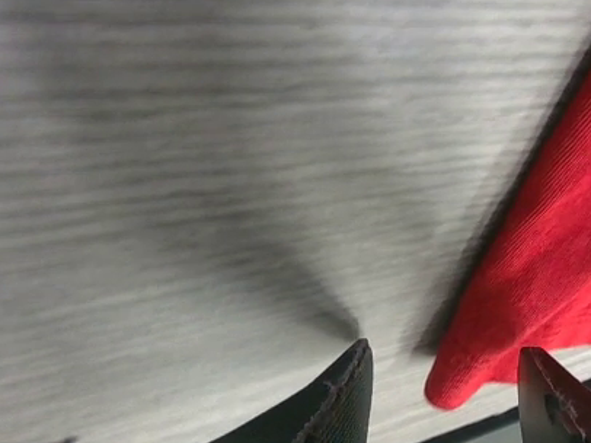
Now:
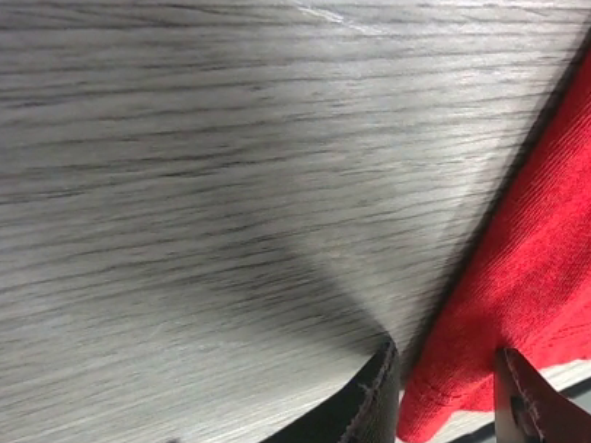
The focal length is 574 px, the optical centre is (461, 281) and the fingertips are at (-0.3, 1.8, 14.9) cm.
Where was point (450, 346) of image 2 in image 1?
[482, 307]
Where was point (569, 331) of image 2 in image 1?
out of view
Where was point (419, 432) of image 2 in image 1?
[451, 395]
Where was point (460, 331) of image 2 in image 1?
[492, 292]
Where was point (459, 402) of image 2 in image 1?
[488, 369]
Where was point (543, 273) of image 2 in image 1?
[574, 237]
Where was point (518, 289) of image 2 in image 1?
[550, 252]
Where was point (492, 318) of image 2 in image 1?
[523, 280]
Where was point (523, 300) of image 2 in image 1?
[554, 264]
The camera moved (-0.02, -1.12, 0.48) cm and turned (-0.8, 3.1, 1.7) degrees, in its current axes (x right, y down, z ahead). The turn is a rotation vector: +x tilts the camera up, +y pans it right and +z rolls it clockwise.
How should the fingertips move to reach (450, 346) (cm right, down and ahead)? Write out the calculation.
Match in image 1: (482, 307)
Lens distortion: small
Corrected for the turn = (482, 307) rotated by (0.8, -3.1, -1.7) degrees = (452, 299)
Disparity in y = 299 - 346 = -47 px
Pixels from centre = 299 - 281 = 18 px
Depth = (focal length × move down - pixels from centre × move ahead) / disparity = (574 × (-1.12) - 18 × 0.48) / (-47) = (-642.88 - 8.64) / (-47) = -651.52 / (-47) = 13.9 cm
Right of the camera = (x - centre x) × depth / focal length = (450 - 461) × 13.9 / 574 = -0.3 cm
Down from the camera = (y - centre y) × depth / focal length = (346 - 281) × 13.9 / 574 = 1.6 cm
From the fingertips = (right, down, depth) - fingertips = (-0.3, 1.6, 13.9) - (-0.3, 1.8, 14.9) = (0.0, -0.2, -1.0) cm
Would closing now pinch that exact spot? yes
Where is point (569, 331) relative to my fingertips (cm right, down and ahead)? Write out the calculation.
Match in image 1: out of view, so can't triangulate
Depth ≈ 19.2 cm
Right of the camera = (x - centre x) × depth / focal length = (569 - 461) × 19.2 / 574 = 3.6 cm
Down from the camera = (y - centre y) × depth / focal length = (331 - 281) × 19.2 / 574 = 1.7 cm
From the fingertips = (right, down, depth) - fingertips = (3.6, 1.7, 19.2) - (-0.3, 1.8, 14.9) = (3.9, -0.1, 4.3) cm
Would closing now pinch that exact spot? no
